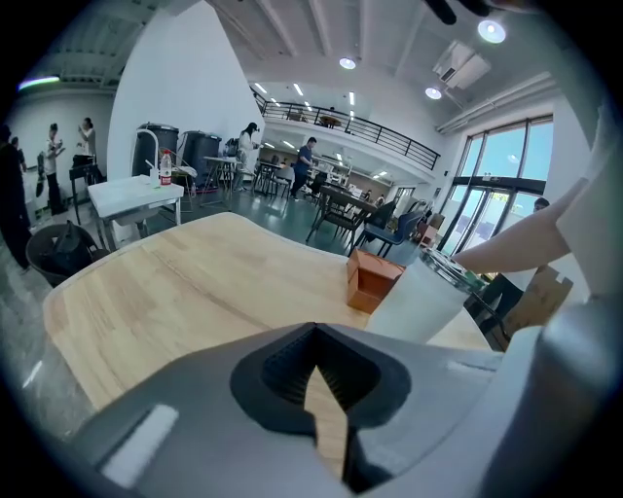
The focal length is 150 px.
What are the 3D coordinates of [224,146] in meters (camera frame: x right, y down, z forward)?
(-1.976, -2.364, 2.599)

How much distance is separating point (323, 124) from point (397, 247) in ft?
18.250

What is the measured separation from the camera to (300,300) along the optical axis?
346 mm

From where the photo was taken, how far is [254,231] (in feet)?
1.894

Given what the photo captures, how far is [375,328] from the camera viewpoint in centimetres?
21.0

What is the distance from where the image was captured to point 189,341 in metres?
0.176

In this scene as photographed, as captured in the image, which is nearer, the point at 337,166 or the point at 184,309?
the point at 184,309

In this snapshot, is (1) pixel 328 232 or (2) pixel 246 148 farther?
(2) pixel 246 148

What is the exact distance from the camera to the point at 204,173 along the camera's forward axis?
200.0 cm

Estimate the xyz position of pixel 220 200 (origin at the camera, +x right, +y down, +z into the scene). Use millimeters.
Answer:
(-1450, -798, 2038)

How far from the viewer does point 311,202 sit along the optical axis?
4062 mm

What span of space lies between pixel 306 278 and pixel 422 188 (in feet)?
22.145

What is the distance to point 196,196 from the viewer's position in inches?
74.15

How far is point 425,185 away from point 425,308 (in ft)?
22.220

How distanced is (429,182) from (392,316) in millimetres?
6632

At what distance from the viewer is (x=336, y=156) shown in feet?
18.296

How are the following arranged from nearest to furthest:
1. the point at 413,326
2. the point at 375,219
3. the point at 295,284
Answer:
1. the point at 413,326
2. the point at 295,284
3. the point at 375,219

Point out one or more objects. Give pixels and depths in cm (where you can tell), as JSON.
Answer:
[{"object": "green lid", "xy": [470, 278]}, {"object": "box", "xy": [372, 281], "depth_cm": 45.0}]
